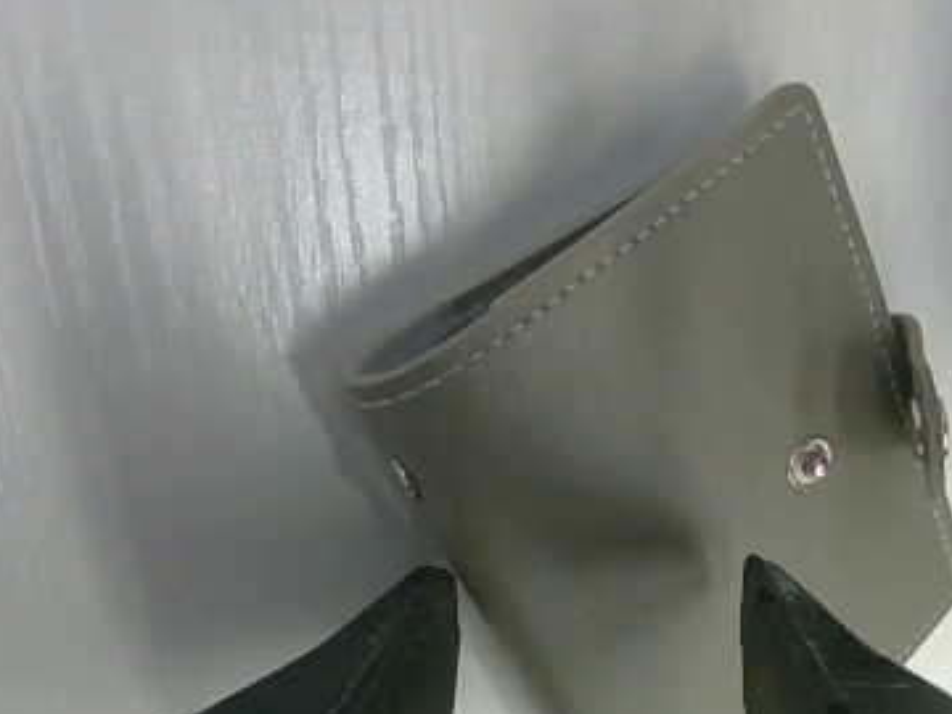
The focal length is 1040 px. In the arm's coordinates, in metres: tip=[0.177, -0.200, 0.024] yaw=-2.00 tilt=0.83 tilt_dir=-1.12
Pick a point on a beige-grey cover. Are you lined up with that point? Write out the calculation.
Beige-grey cover: at (593, 416)
Spot straight below the gripper: (593, 589)
Gap right in the image ≈ -0.002 m
Gap up in the image ≈ 0.026 m
Image right, in the arm's axes = (cos(yaw), sin(yaw)) = (cos(-2.00), sin(-2.00)) = (-0.416, -0.909)
Image up, in the arm's axes = (-sin(yaw), cos(yaw)) = (0.909, -0.416)
Move = gap right × image right + gap up × image up = -0.002 × (-0.416, -0.909) + 0.026 × (0.909, -0.416) = (0.024, -0.009) m
New position = tip + move = (0.177, -0.200) + (0.024, -0.009) = (0.201, -0.209) m
Distance to move = √(0.024² + (-0.009)²) = 0.026 m
Lined up (within 0.02 m)? 0.026 ≥ 0.02, so no
